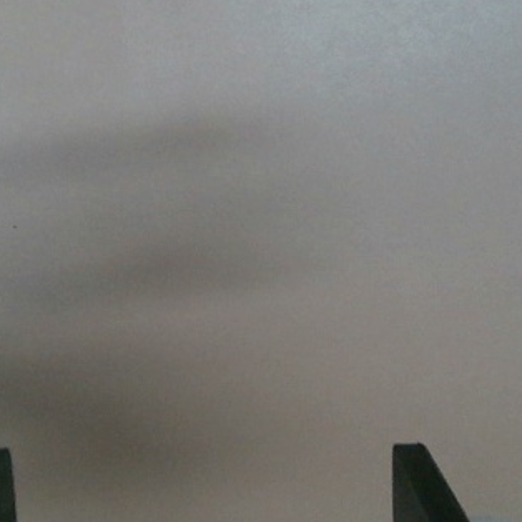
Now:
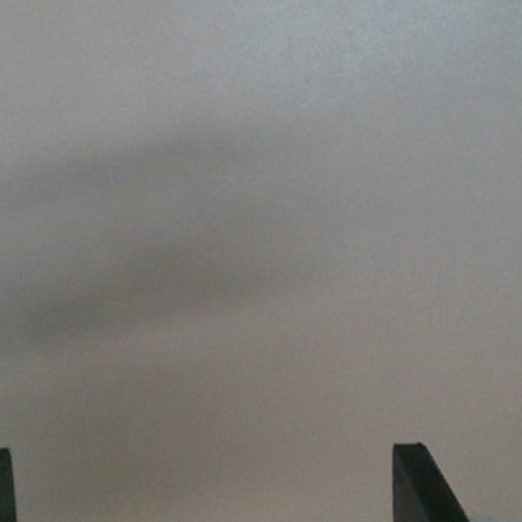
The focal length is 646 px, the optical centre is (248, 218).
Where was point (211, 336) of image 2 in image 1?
[227, 324]
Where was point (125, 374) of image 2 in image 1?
[136, 356]
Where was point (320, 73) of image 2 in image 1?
[360, 67]
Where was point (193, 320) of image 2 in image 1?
[210, 306]
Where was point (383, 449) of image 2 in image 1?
[383, 448]
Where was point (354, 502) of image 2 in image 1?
[356, 502]
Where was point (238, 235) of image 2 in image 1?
[263, 224]
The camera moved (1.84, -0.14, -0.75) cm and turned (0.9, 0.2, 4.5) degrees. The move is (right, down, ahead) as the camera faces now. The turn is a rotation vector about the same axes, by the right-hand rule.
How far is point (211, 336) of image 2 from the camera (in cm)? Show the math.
Match in image 1: (227, 324)
Lens distortion: small
Corrected for the turn = (227, 324) rotated by (-0.9, -0.2, -4.5) degrees = (233, 336)
Parallax in x = 233 - 211 = 22 px
Pixels from centre = 233 - 248 = -15 px
Depth = (focal length * move right - pixels from centre * move ahead) / parallax = (646 * 1.84 - (-15) * (-0.75)) / 22 = (1188.64 - 11.25) / 22 = 1177.39 / 22 = 53.5 cm
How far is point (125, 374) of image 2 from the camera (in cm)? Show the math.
Match in image 1: (136, 356)
Lens distortion: small
Corrected for the turn = (136, 356) rotated by (-0.9, -0.2, -4.5) degrees = (145, 375)
Parallax in x = 145 - 125 = 20 px
Pixels from centre = 145 - 248 = -103 px
Depth = (focal length * move right - pixels from centre * move ahead) / parallax = (646 * 1.84 - (-103) * (-0.75)) / 20 = (1188.64 - 77.25) / 20 = 1111.39 / 20 = 55.6 cm
